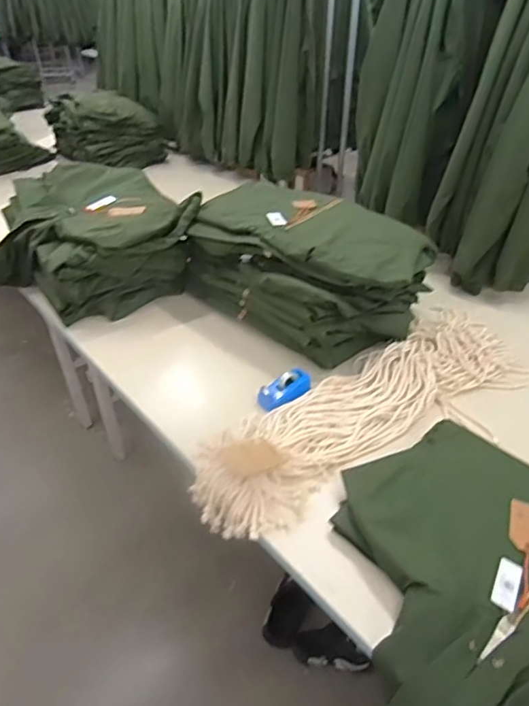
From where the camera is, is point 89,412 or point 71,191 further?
point 89,412

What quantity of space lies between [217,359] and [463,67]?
1105mm

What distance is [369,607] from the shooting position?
2.495 ft

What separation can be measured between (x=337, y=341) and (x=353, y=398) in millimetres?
136

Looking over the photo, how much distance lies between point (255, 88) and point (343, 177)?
0.585 meters

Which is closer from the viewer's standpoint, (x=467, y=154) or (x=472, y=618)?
(x=472, y=618)

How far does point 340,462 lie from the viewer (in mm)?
978

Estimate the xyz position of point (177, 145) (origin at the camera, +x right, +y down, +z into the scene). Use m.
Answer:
(-0.397, -0.943, 2.525)

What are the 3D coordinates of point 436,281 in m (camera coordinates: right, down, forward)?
(0.517, -0.211, 1.582)

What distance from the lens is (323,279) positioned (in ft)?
3.805

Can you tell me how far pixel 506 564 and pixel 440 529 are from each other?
106 millimetres

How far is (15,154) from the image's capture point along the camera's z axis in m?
2.457

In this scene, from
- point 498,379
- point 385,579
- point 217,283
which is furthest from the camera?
point 217,283

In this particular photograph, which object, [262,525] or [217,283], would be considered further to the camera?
[217,283]

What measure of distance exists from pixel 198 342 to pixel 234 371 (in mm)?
146

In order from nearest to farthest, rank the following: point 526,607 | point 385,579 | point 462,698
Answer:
point 462,698 → point 526,607 → point 385,579

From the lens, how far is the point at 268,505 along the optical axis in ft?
2.935

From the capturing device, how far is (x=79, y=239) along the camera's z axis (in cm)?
133.8

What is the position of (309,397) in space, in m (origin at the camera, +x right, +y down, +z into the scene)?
(0.097, 0.096, 1.113)

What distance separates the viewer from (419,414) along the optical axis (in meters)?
1.088

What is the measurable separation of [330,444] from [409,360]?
0.307m

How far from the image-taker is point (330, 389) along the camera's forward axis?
113.7 cm

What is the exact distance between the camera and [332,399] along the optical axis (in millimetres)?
1110
